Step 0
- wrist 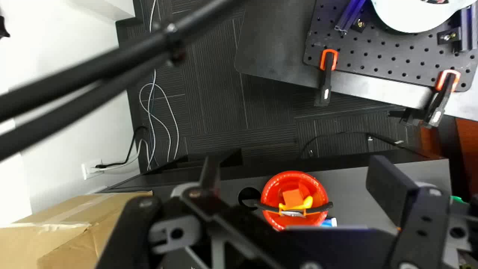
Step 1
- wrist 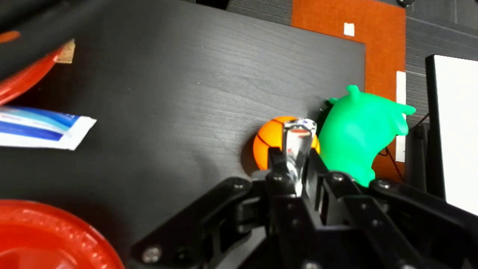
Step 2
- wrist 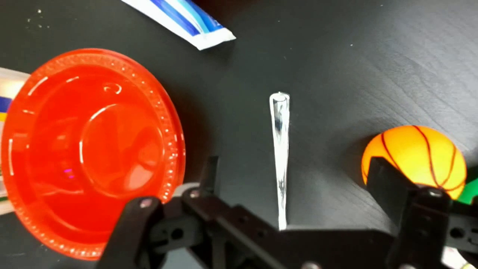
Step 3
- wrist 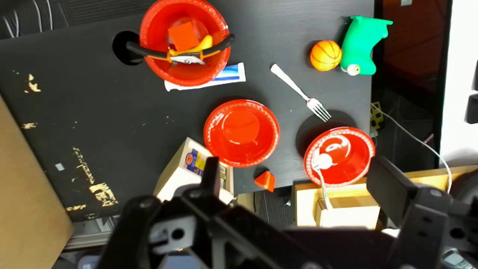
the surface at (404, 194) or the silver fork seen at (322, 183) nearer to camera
surface at (404, 194)
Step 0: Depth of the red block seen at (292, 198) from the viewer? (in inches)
28.8
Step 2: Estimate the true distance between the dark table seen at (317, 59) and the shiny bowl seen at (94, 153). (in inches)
9.4
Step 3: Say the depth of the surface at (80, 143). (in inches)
27.0
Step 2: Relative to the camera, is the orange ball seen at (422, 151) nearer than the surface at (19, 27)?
yes
